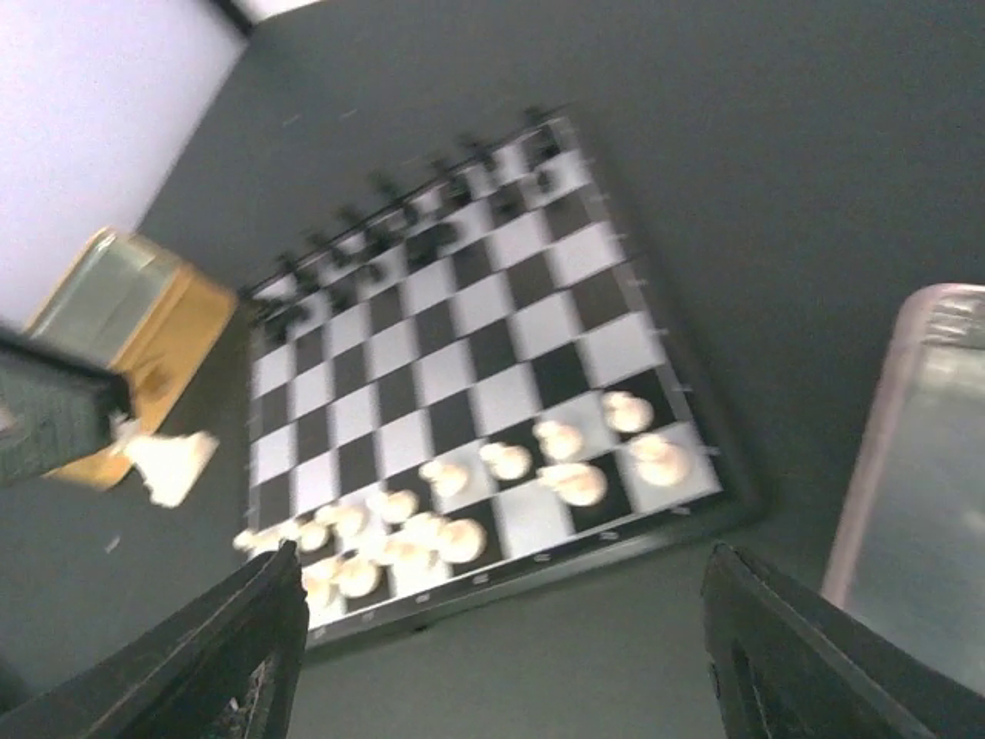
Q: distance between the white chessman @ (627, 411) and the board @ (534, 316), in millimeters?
82

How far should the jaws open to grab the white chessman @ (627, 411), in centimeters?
2.1

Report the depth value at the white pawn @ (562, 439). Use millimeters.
279

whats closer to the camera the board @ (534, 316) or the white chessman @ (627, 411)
white chessman

